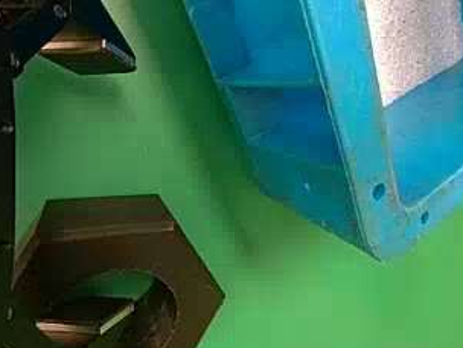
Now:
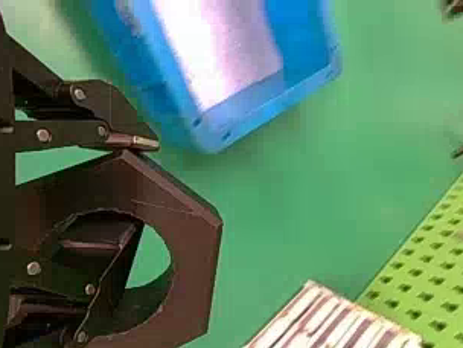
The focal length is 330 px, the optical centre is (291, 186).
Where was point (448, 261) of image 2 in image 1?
out of view
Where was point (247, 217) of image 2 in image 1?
[370, 302]
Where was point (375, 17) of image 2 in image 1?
out of view
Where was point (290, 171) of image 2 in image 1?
[439, 227]
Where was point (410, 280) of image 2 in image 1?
out of view
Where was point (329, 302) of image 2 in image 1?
out of view
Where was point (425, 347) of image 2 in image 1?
out of view
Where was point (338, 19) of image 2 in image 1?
out of view
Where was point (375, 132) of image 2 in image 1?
out of view
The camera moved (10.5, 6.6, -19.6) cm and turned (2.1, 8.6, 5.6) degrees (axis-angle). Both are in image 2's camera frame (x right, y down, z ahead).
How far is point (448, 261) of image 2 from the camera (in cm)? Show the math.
Same point in image 1: out of view, so can't triangulate
Depth by eye ≈ 74.5 cm
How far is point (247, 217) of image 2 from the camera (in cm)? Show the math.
Same point in image 1: (370, 302)
Lens distortion: small
Without the rotation = (370, 302) rotated by (-2.1, -8.6, -5.6) degrees = (331, 307)
Shift in y = 307 − 217 = 90 px
Pixels from centre = 307 − 186 = 121 px
Depth = (focal length × move down − pixels from centre × move ahead) / shift = (330 × 6.6 − 121 × (-19.6)) / 90 = (2178 − (-2371.6)) / 90 = 4549.6 / 90 = 50.6 cm
